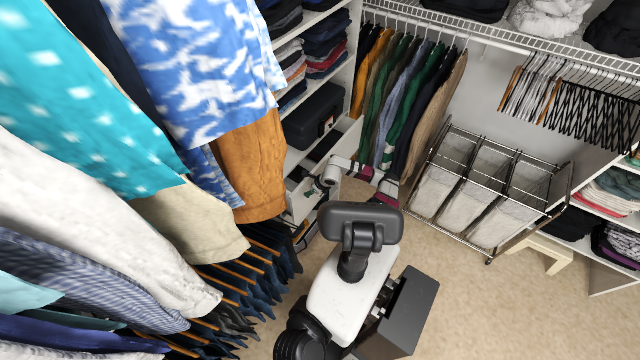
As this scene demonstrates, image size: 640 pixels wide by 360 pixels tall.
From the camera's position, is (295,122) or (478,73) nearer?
(295,122)

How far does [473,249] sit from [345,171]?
156.4cm

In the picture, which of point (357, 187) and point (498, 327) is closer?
point (498, 327)

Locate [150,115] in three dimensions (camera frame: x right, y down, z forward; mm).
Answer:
(-218, -83, 342)

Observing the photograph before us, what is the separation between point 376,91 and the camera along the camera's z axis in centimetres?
146.7

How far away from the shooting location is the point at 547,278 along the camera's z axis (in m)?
1.92

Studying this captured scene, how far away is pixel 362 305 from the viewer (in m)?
0.61

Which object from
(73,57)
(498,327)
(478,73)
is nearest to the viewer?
(73,57)

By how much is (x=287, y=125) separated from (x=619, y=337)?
246.4 cm

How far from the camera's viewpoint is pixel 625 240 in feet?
5.05

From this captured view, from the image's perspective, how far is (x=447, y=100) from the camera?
1726mm

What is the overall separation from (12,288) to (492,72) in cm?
200.1

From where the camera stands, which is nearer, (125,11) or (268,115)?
(125,11)

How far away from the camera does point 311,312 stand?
609 millimetres

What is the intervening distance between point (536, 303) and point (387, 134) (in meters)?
1.56

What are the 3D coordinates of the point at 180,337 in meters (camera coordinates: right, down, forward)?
(-0.496, 0.560, 0.948)

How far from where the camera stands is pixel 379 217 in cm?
48.8

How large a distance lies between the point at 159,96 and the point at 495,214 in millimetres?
1874

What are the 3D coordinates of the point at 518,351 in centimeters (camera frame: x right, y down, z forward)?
(123.1, 106.4, 165.3)

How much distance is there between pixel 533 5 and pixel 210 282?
1.70 meters

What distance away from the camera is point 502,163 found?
1.80 meters

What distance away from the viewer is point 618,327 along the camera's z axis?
1.74 metres

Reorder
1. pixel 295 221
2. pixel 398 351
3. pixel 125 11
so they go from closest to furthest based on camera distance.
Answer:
pixel 125 11, pixel 398 351, pixel 295 221
